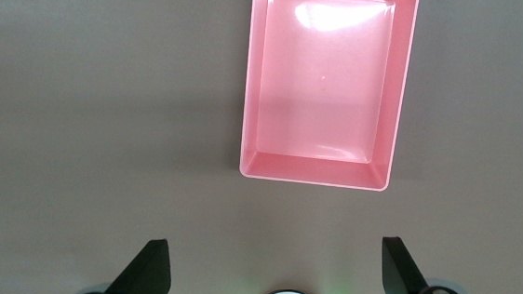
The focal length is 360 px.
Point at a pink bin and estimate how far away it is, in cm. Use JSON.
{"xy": [331, 36], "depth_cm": 62.9}
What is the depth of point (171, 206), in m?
0.71
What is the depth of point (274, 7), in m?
0.62
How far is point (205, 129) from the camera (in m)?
0.67
